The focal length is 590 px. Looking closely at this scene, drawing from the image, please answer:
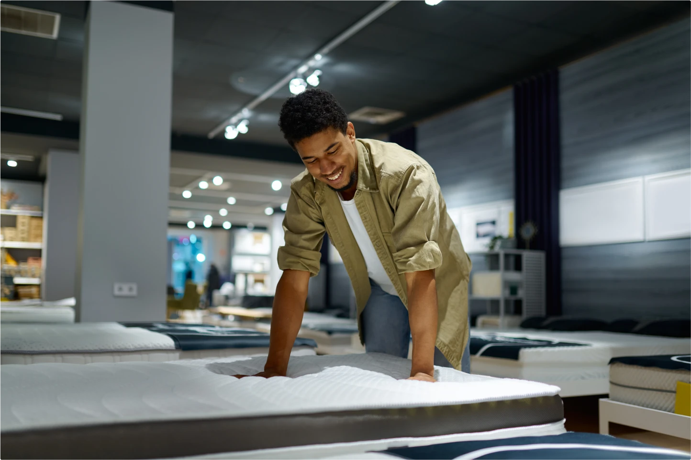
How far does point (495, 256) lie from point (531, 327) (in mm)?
1216

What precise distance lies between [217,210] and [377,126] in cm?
877

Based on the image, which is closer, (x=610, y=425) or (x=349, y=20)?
(x=610, y=425)

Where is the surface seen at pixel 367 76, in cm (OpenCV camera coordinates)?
(24, -167, 642)

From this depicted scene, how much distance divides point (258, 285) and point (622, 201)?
1653 centimetres

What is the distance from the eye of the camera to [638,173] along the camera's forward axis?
5.21 meters

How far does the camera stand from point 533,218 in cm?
626

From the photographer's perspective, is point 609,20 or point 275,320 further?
point 609,20

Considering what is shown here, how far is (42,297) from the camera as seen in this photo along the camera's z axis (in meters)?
8.74

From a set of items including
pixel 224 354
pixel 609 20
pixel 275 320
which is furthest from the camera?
pixel 609 20

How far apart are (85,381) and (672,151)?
5.01m

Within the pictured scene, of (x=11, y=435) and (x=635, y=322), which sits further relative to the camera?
(x=635, y=322)

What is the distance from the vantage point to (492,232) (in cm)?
682

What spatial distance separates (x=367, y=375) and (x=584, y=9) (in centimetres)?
448

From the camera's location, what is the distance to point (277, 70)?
6.29 metres

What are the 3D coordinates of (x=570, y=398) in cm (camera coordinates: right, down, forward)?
(166, 124, 432)

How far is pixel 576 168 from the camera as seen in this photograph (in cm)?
584

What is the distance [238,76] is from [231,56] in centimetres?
52

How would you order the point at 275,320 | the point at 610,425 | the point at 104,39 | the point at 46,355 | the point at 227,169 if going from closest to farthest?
the point at 275,320
the point at 46,355
the point at 610,425
the point at 104,39
the point at 227,169

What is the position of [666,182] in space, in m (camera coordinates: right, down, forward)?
(2.71, -0.40, 4.96)

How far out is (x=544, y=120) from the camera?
6172 mm

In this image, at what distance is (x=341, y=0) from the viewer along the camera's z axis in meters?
4.75

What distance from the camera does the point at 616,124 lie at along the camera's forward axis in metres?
5.45
